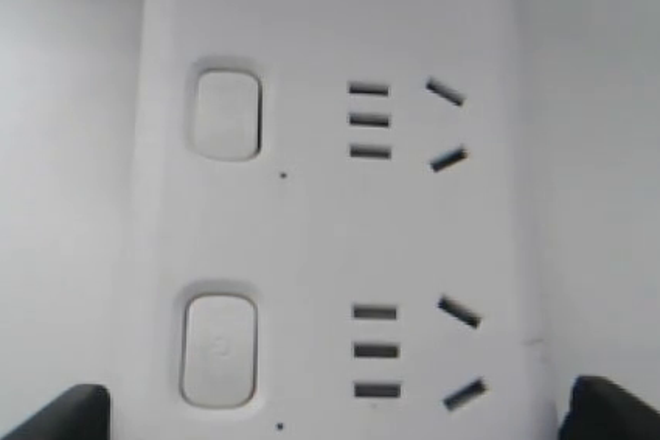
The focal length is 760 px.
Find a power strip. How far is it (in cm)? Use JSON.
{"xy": [331, 398], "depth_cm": 11.8}
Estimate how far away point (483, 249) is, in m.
0.130
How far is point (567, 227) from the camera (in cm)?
16.8
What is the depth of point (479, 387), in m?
0.122
